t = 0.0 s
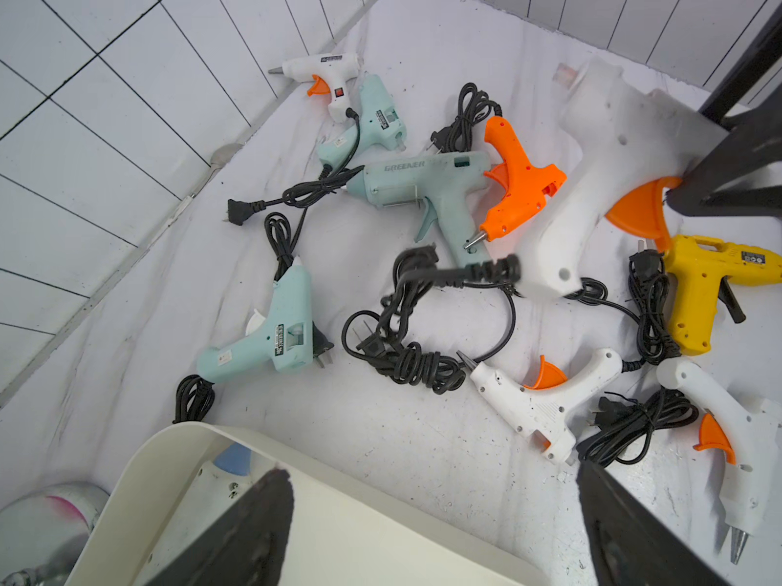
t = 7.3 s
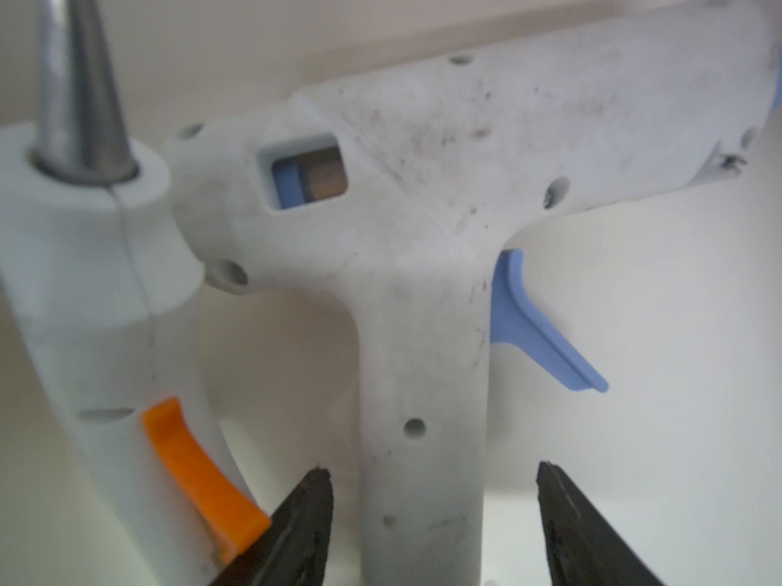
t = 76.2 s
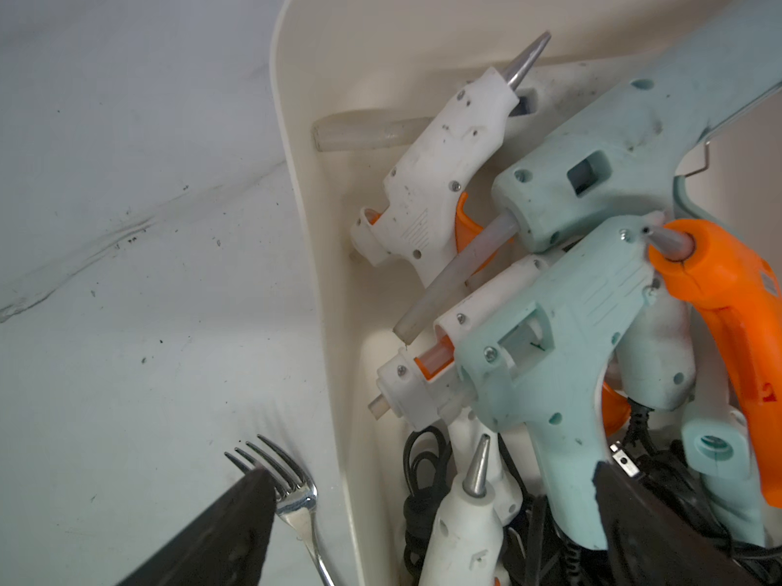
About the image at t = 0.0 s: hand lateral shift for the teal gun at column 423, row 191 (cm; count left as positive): 0.1
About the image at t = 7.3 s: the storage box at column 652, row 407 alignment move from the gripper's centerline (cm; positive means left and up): [-7.5, 0.8]
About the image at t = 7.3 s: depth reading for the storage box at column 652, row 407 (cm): 10.9
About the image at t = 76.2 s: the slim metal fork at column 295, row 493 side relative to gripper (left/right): left
